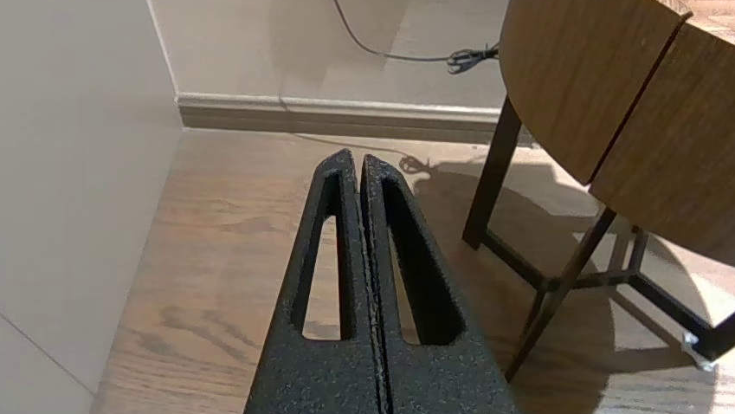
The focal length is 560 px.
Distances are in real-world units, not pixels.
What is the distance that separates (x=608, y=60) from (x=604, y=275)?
0.562 meters

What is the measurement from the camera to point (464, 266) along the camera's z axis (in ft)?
3.174

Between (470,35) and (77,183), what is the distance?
2.089 feet

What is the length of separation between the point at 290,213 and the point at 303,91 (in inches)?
9.14

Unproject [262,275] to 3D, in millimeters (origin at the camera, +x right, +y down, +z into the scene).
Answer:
(-180, 116, 953)

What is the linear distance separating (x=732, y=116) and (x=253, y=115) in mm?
902

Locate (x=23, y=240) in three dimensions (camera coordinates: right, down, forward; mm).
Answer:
(-356, 35, 554)

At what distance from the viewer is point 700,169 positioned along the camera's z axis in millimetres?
363

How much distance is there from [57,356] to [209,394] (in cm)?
24.1

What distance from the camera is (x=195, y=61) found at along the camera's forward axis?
1.008m

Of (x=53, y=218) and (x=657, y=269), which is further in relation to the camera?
(x=657, y=269)

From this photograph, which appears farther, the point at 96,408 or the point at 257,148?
the point at 257,148

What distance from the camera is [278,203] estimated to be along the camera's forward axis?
1.042 m

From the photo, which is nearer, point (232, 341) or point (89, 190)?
point (89, 190)

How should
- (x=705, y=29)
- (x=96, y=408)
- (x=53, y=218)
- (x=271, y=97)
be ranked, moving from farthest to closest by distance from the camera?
(x=271, y=97), (x=96, y=408), (x=53, y=218), (x=705, y=29)

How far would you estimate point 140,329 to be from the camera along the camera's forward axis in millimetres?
887

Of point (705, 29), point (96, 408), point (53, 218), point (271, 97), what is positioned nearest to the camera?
point (705, 29)

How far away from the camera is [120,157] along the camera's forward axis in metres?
0.809

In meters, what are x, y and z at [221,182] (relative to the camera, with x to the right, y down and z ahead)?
(-0.283, -0.049, 1.067)

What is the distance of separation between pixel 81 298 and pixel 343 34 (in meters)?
0.576

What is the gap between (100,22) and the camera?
68.1 cm

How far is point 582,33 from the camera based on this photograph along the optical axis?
1.230ft

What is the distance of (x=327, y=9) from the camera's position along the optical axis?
90.1cm
